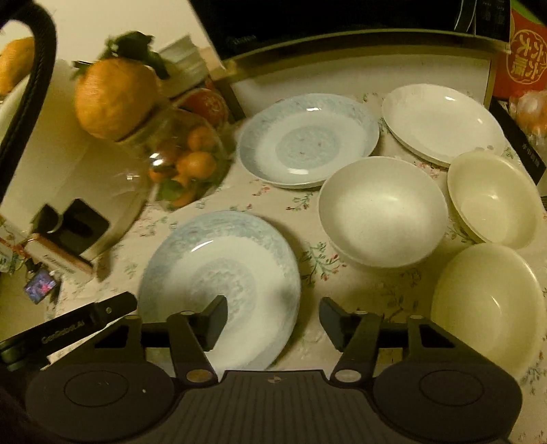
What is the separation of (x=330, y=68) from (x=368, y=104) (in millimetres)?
91

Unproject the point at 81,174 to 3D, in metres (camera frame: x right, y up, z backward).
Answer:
(-0.240, 0.082, -0.237)

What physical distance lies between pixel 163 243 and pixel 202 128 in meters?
0.150

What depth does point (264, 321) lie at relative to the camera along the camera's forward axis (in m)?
0.244

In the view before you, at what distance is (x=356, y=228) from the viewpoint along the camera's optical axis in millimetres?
271

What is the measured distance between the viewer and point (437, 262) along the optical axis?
0.226m

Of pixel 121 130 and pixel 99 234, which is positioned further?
pixel 99 234

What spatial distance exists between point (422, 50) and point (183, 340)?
0.477m

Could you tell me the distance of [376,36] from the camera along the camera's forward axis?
266 mm

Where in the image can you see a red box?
(527, 58)

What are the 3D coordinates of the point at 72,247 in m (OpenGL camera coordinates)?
(-0.276, -0.011, -0.262)

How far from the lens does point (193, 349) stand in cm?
6.6

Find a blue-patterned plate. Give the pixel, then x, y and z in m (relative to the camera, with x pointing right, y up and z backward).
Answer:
(212, 246), at (-0.075, -0.008, -0.298)

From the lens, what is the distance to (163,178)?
0.994 ft

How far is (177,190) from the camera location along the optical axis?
32.4 centimetres

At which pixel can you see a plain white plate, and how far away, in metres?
[441, 126], 0.308 metres

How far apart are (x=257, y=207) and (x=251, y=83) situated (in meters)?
0.223

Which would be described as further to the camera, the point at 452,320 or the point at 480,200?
the point at 480,200

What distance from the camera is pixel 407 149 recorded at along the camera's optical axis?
304mm

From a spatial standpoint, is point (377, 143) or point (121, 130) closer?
point (121, 130)
